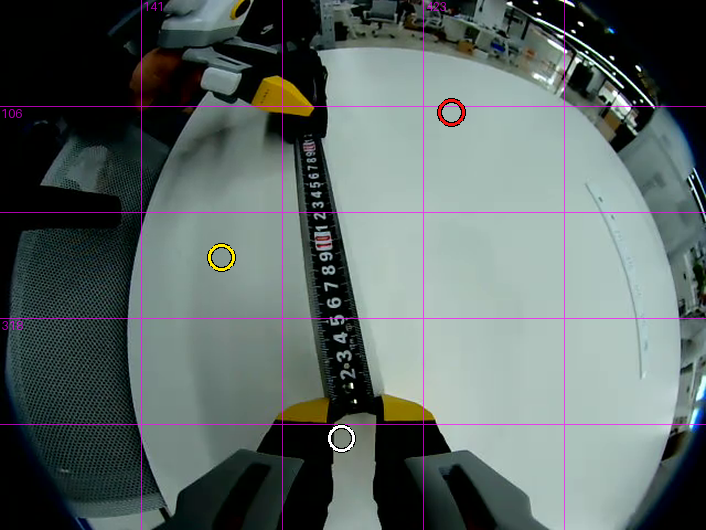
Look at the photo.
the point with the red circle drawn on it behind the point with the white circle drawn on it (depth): 9.1 cm
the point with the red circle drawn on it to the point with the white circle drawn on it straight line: 33.7 cm
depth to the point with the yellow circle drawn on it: 15.4 cm
